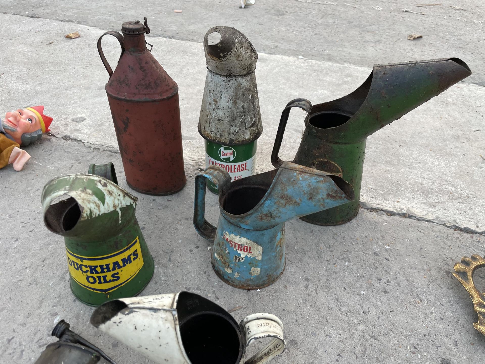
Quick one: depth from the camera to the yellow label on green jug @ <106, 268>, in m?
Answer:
approximately 0.670 m
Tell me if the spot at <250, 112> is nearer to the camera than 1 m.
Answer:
yes
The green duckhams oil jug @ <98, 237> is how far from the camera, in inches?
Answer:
approximately 25.0 in
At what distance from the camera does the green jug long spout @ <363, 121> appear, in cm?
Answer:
approximately 73.2 cm
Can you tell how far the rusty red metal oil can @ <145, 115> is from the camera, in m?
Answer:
approximately 0.802 m
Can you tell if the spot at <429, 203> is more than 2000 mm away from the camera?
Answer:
no
